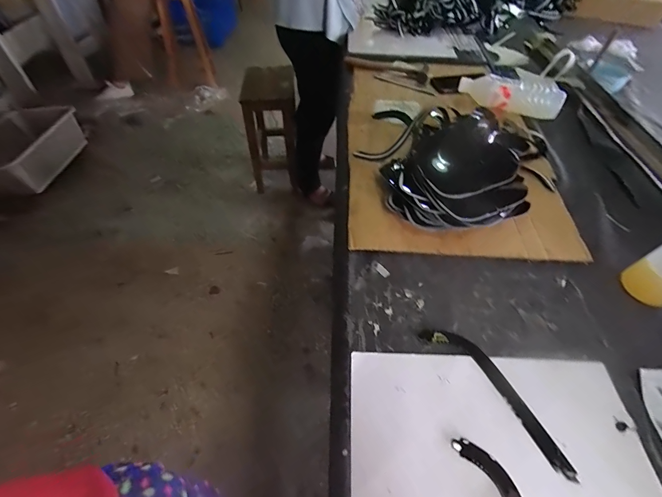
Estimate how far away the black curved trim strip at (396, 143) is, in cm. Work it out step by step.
Edge pixels: (354, 156), (429, 110)
Real span: about 17.4 cm
Span in the image = sqrt((429 - 354)^2 + (156 - 110)^2) = 88 px
Focal length: about 330 px
Distance = focal length * real span / span in the image = 330 * 17.4 / 88 = 65.2 cm
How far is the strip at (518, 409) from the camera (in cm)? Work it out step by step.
Edge pixels: (424, 329), (578, 480)
Real span: about 25.6 cm
Span in the image = sqrt((578 - 424)^2 + (480 - 329)^2) = 216 px
Distance = focal length * real span / span in the image = 330 * 25.6 / 216 = 39.1 cm
